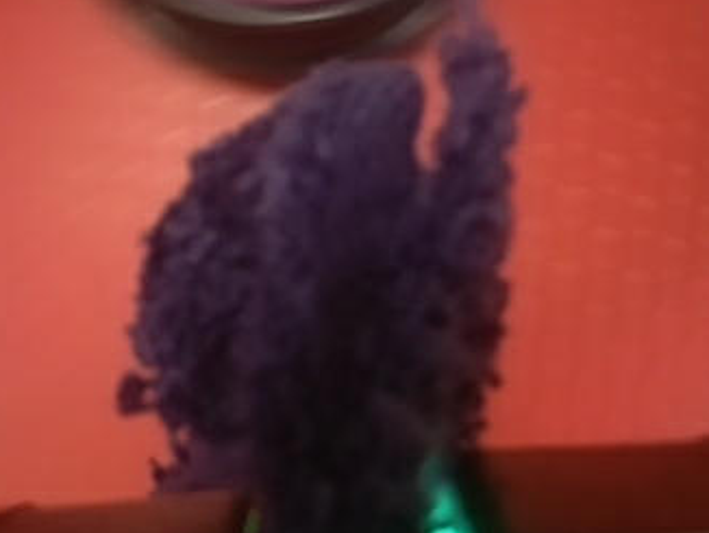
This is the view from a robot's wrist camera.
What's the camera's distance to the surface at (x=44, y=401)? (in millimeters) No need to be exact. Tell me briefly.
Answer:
Approximately 151 mm.
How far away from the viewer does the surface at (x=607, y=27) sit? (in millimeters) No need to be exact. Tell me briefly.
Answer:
About 155 mm from the camera.
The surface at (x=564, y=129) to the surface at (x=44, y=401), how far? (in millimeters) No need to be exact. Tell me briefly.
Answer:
About 126 mm apart.
